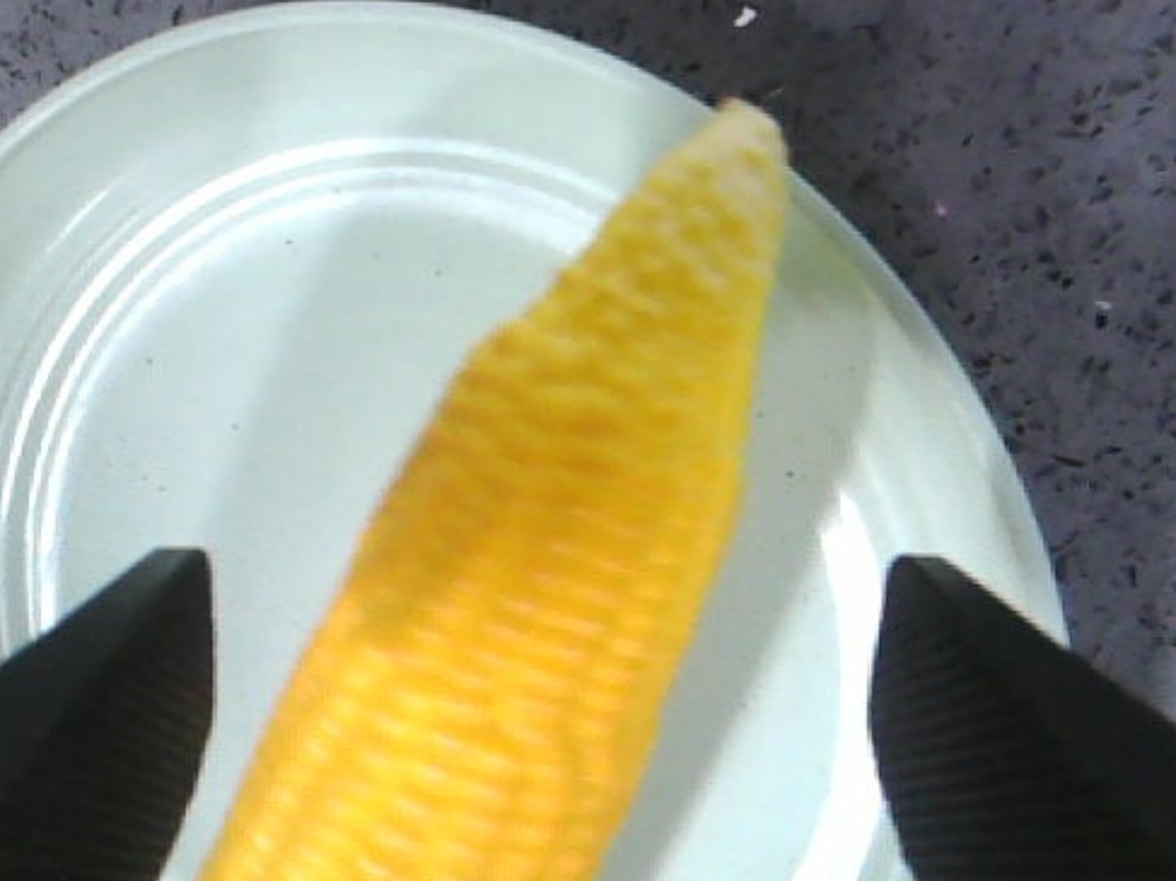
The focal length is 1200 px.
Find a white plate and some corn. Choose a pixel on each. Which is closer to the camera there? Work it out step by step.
White plate: at (179, 319), depth ≈ 19.3 cm
Corn: at (447, 766), depth ≈ 13.0 cm
Compare the depths: 13.0 < 19.3
Closer to the camera: corn
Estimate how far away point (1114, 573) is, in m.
0.158
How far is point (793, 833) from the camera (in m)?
0.166
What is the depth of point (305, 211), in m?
0.183
